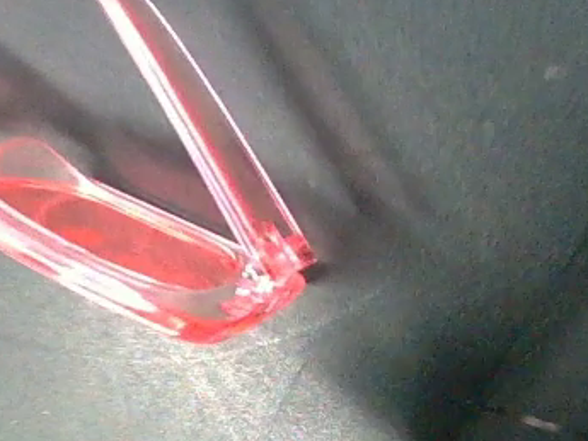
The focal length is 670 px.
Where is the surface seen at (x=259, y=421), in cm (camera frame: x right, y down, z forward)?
(-0.7, 4.2, 13.7)

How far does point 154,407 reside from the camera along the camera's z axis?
14.4 centimetres

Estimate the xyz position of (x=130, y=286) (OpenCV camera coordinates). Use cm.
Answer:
(-2.4, 1.0, 9.5)

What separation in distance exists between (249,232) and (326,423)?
4.8 centimetres

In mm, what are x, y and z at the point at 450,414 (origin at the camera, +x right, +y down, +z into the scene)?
(28, 36, 126)

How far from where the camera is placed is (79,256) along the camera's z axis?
0.098 m

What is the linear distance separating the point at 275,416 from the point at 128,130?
6.9 cm

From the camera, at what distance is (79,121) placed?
14.8 centimetres

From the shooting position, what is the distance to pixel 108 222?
13.3 cm

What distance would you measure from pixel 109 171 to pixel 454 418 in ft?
0.285

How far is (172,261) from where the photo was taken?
0.430ft

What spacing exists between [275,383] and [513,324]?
46mm

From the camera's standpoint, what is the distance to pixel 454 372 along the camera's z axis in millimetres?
126

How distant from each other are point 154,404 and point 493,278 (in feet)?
0.246

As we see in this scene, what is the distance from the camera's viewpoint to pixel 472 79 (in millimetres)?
124

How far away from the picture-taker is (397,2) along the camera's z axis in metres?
0.128

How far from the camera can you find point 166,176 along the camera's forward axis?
0.465 ft

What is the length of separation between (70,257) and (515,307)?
0.252ft
